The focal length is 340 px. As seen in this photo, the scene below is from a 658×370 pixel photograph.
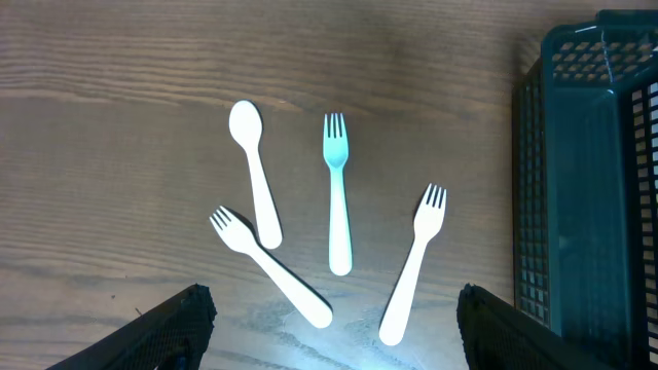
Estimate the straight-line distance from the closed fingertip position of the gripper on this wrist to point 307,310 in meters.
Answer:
0.247

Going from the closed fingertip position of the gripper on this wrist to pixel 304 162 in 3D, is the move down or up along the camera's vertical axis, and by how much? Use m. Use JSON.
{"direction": "up", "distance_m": 0.057}

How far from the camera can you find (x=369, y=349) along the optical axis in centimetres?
31.8

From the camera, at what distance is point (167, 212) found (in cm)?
35.0

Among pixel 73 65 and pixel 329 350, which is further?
pixel 73 65

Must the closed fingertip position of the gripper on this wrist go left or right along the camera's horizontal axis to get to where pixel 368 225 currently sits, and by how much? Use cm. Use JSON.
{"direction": "right", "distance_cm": 3.8}

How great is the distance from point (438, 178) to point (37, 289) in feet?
1.423

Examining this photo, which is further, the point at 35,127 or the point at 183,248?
the point at 35,127

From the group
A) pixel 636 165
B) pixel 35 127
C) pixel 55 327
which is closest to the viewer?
pixel 636 165

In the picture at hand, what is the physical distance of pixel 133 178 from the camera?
35.7cm

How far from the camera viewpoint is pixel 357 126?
0.348 m

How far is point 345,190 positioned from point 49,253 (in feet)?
1.059

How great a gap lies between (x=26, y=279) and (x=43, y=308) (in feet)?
0.125

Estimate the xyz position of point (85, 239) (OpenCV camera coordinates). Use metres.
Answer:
(-0.262, 0.058, 0.352)

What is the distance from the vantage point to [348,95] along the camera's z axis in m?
0.354

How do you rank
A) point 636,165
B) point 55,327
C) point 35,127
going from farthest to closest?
point 35,127 → point 55,327 → point 636,165

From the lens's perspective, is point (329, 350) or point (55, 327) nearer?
point (329, 350)

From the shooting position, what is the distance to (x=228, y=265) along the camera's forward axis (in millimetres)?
338

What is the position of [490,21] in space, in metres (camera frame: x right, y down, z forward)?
(0.170, -0.176, 0.354)

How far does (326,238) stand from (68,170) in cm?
29.5

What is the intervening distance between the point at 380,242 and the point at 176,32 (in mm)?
326

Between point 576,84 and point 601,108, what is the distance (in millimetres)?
36

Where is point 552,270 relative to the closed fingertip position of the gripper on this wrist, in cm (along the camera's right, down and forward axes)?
(16.1, 2.8, 14.5)

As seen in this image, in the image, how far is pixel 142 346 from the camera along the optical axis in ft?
0.215

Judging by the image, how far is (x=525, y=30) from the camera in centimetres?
35.0

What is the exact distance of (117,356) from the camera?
0.193 feet

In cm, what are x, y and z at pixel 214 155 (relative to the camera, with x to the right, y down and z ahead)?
(-12.5, -3.2, 35.5)
